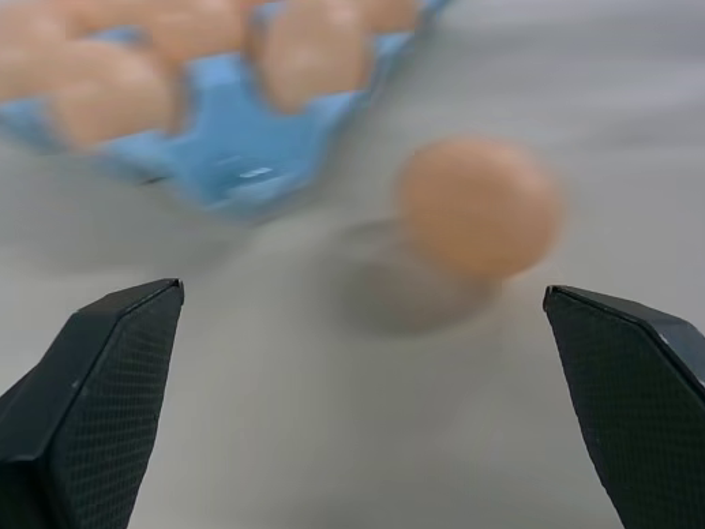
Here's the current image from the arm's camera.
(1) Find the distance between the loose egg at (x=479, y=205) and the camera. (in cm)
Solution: 14
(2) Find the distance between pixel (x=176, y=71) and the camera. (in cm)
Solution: 18
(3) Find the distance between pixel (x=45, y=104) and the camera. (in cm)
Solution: 17
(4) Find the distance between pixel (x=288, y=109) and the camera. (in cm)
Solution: 19
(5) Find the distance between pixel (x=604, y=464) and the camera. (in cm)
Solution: 8
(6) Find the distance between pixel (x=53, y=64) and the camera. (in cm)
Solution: 17
